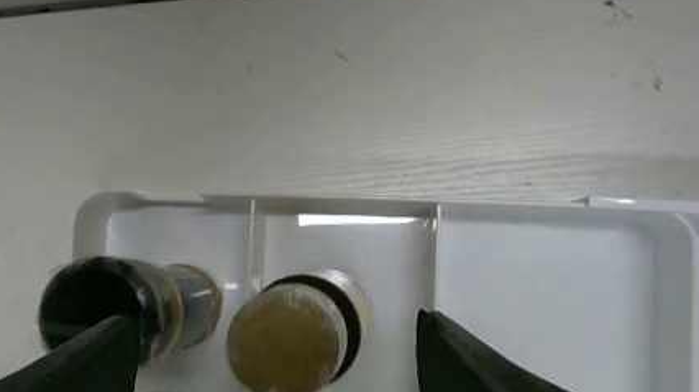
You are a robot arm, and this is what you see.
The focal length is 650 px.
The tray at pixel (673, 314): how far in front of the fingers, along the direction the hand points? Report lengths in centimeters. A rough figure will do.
About 8 cm.
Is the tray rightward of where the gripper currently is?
Yep.
